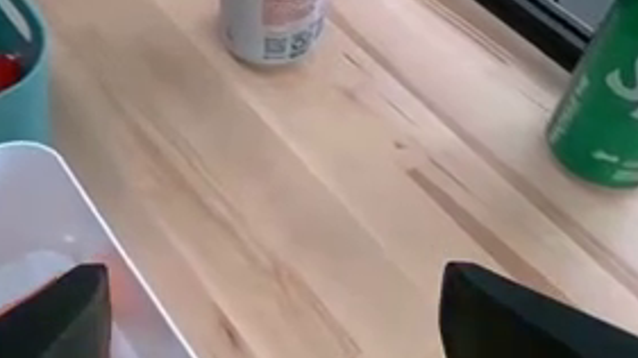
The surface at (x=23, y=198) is 5.2 cm above the tabletop.
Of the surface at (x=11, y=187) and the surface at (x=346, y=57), the surface at (x=346, y=57) is lower.
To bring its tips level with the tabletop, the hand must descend 23.9 cm.
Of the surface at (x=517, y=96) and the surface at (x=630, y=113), the surface at (x=630, y=113) is higher.
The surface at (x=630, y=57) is 9.3 cm above the tabletop.
